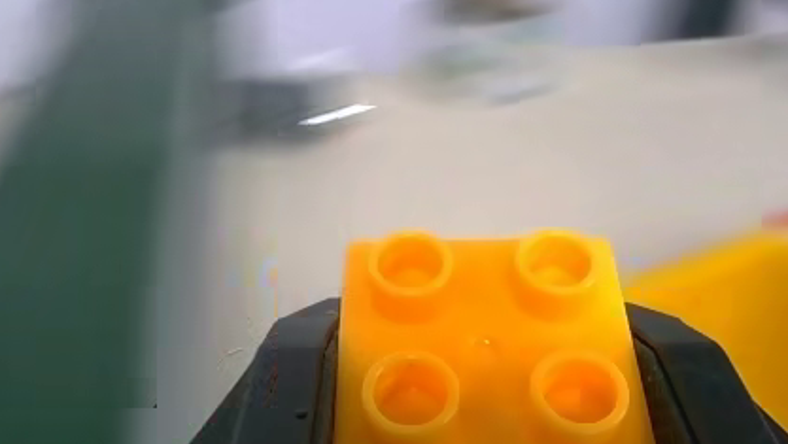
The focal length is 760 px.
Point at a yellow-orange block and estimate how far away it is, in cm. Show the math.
Position in the image: (494, 427)
Edge pixels: (337, 396), (642, 392)
Size in pixels = sqrt((642 - 337)^2 + (396 - 392)^2) = 305 px
Physical size ≈ 3.1 cm
Distance = focal length * physical size / size in pixels = 760 * 3.1 / 305 = 7.7 cm
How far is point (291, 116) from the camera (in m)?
0.47
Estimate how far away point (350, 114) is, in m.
0.52
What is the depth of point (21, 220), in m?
0.24
